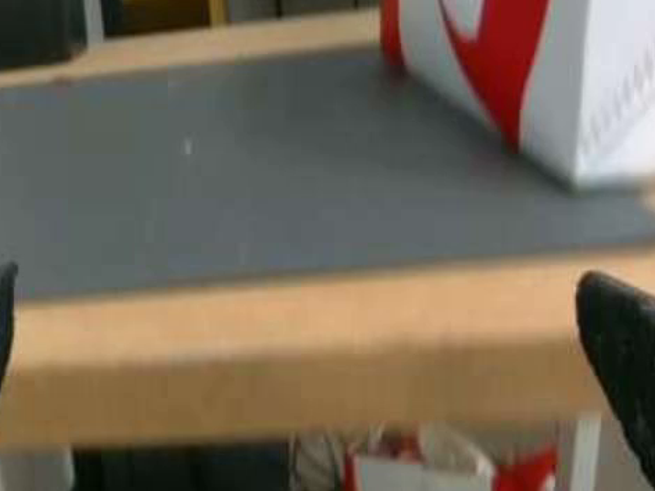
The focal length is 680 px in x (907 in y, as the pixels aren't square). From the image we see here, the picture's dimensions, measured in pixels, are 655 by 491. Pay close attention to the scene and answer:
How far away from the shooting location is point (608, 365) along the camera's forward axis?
0.120 metres

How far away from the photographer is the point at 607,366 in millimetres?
120

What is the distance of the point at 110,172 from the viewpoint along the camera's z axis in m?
0.335

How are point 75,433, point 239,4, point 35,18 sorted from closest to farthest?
point 75,433 → point 35,18 → point 239,4

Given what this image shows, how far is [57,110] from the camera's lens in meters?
0.474

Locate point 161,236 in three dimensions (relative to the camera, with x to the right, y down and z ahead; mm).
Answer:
(-66, -2, 262)

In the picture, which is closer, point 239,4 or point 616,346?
point 616,346

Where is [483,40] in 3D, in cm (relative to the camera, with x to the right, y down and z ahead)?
(7.2, -7.2, 33.0)

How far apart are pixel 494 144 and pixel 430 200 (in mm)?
68

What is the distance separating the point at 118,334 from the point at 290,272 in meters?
0.060

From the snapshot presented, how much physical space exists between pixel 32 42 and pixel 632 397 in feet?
2.239

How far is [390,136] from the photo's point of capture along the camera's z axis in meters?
0.359

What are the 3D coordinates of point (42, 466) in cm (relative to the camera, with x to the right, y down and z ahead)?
(-52.7, 30.9, 117.9)

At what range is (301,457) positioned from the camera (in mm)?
1509

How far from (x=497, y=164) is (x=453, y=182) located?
0.028m

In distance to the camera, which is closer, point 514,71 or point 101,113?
point 514,71

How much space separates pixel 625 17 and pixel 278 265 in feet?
0.475

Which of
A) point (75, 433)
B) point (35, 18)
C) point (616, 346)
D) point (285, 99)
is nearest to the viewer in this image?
point (616, 346)

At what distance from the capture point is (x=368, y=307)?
0.213 metres

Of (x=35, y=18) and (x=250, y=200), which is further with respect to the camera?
(x=35, y=18)

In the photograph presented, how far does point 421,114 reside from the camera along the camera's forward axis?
39.2 centimetres

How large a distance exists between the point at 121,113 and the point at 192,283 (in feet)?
0.830

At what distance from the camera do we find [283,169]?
0.322 metres
